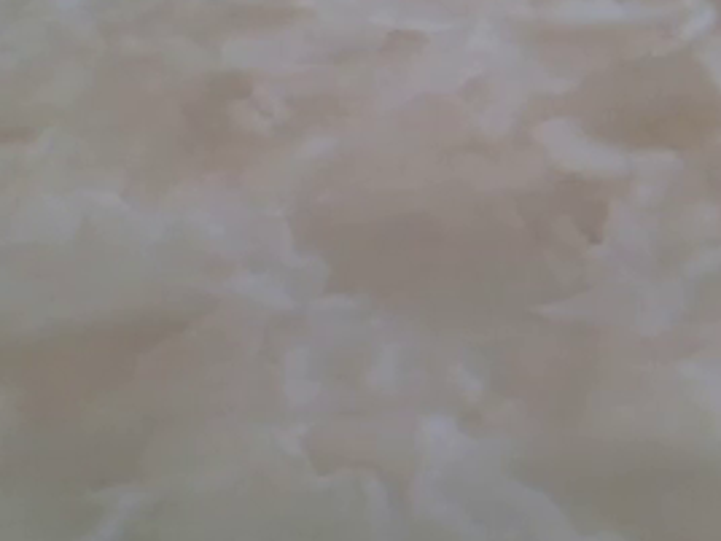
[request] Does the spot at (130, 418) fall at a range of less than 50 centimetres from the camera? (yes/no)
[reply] yes
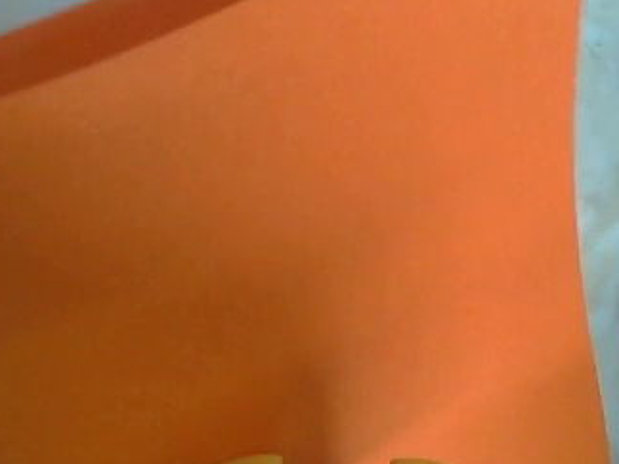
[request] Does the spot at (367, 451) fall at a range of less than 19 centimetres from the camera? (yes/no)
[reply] yes
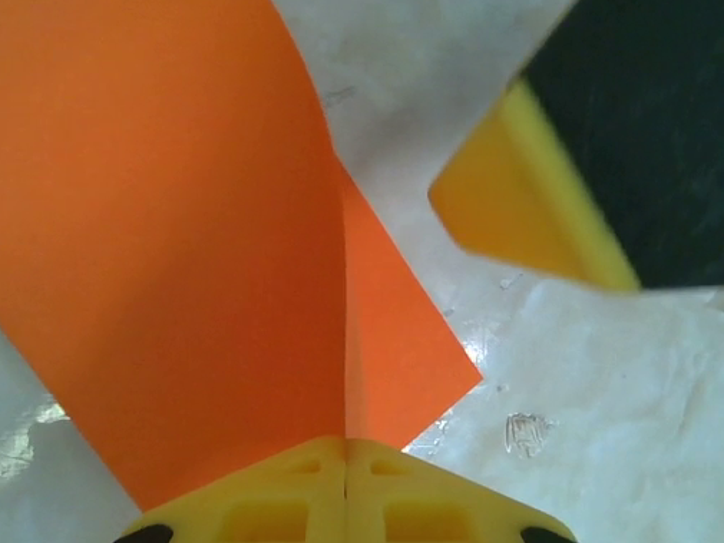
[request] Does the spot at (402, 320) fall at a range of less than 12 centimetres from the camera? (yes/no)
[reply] no
